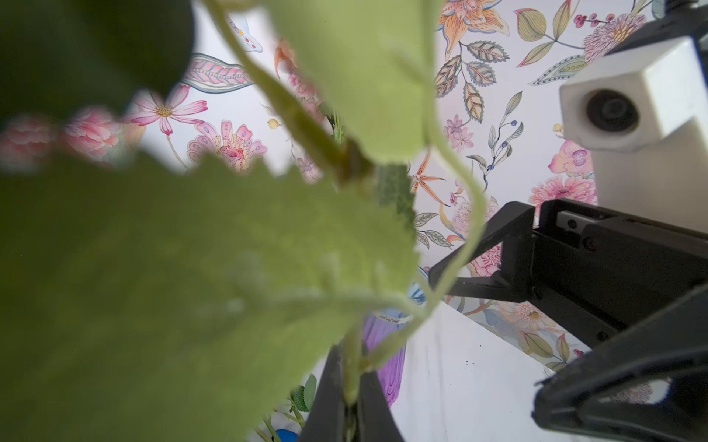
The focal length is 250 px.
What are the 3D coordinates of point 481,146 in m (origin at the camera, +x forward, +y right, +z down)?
(0.646, 0.341, -0.170)

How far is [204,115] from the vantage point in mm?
409

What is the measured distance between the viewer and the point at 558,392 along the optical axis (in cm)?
7.9

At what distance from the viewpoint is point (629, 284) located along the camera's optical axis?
0.120m

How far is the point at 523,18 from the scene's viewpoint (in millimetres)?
555

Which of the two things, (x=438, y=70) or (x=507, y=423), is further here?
(x=438, y=70)

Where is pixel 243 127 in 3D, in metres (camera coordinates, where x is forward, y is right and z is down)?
(0.463, -0.199, -0.154)

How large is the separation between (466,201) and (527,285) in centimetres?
55.7

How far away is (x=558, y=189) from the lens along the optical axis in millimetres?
559

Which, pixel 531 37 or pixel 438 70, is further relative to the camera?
pixel 438 70

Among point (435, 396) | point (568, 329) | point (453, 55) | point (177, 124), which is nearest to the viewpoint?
point (568, 329)

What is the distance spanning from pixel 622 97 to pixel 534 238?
0.300ft

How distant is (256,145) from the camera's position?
0.495m

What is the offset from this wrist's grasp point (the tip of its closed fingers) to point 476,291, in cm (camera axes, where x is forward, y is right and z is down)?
(7.0, 8.4, -0.3)

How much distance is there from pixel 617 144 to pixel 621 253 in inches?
1.94

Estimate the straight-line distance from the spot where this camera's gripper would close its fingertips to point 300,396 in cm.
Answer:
32.2

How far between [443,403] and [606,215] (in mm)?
430

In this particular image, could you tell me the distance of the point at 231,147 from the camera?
0.460 m

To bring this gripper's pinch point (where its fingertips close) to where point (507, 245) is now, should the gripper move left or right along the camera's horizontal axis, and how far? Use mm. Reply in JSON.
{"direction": "right", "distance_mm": 106}

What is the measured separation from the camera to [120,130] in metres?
0.340

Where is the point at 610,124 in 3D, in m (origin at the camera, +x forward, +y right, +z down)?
(0.111, 0.116, -0.038)

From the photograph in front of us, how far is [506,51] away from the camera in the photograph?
1.912 feet

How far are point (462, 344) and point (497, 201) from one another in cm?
34.2

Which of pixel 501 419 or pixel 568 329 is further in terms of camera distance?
pixel 501 419

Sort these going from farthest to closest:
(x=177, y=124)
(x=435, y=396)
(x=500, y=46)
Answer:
(x=500, y=46) > (x=435, y=396) > (x=177, y=124)

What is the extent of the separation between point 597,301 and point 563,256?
0.027 m

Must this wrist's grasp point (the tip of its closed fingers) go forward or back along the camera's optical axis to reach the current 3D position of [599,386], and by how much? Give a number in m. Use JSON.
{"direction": "back", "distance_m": 0.017}
